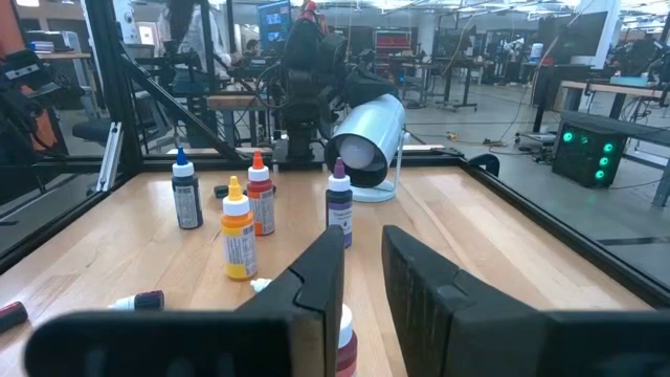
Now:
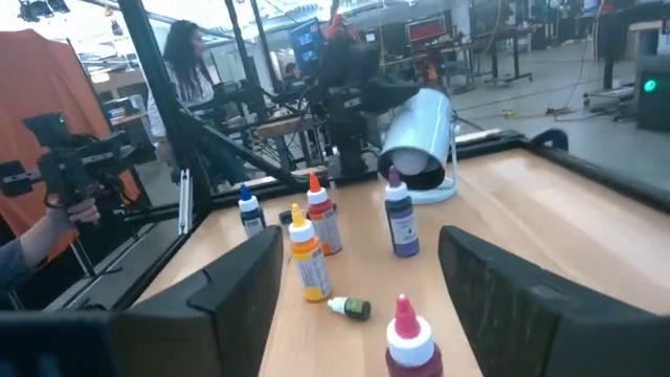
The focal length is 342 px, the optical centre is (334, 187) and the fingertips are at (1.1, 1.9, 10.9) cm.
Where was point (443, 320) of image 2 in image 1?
[361, 311]
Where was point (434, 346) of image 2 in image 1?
[353, 332]
